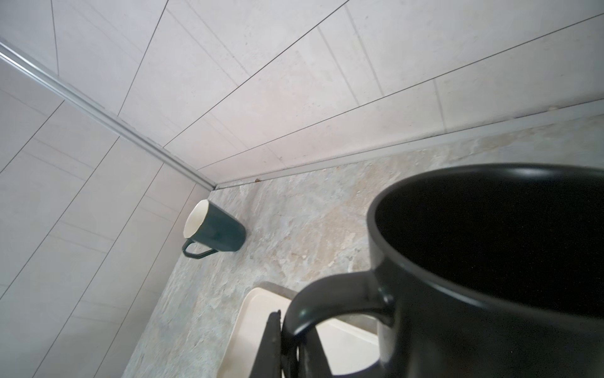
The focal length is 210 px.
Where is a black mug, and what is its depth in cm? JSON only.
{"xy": [212, 227], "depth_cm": 42.2}
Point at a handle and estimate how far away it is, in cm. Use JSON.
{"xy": [189, 242], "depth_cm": 44.1}
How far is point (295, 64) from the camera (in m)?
0.308
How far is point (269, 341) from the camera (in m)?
0.074
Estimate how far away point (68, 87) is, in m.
0.556
